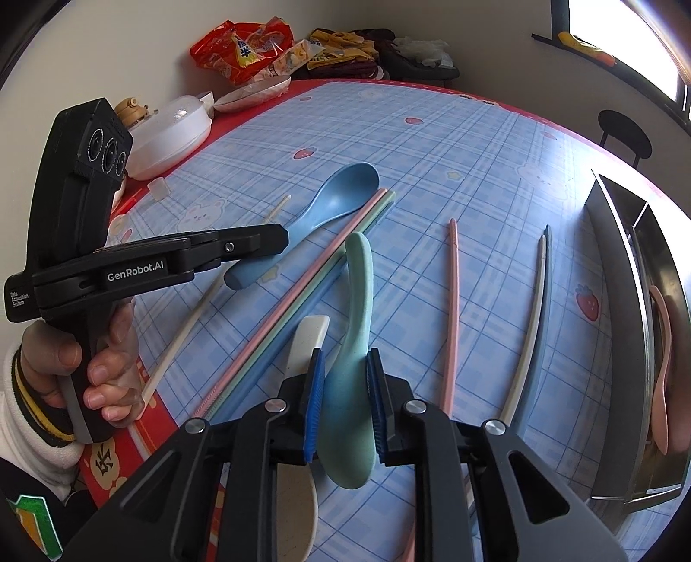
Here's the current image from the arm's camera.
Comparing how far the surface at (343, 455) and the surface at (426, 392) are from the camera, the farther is the surface at (426, 392).
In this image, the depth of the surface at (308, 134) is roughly 322 mm.
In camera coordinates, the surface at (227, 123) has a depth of 445 mm.
